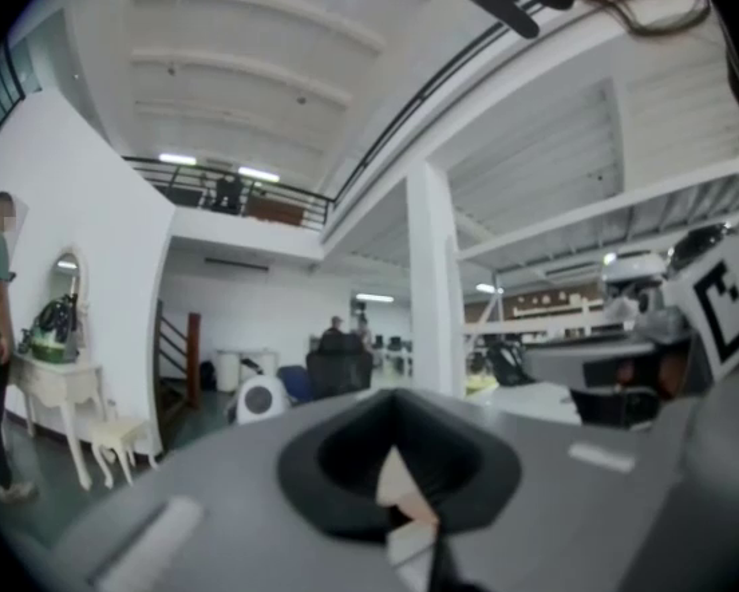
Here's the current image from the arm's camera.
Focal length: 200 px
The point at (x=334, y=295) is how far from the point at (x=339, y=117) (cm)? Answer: Straight-line distance, the point at (x=339, y=117) to the point at (x=334, y=295): 440.7 centimetres.
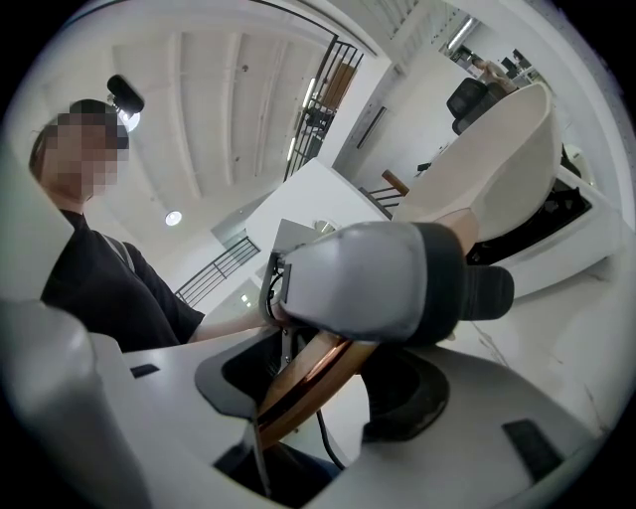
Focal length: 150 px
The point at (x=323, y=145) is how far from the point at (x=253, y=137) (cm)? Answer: Straight-line distance, the point at (x=253, y=137) to the point at (x=323, y=145): 369.2 centimetres.
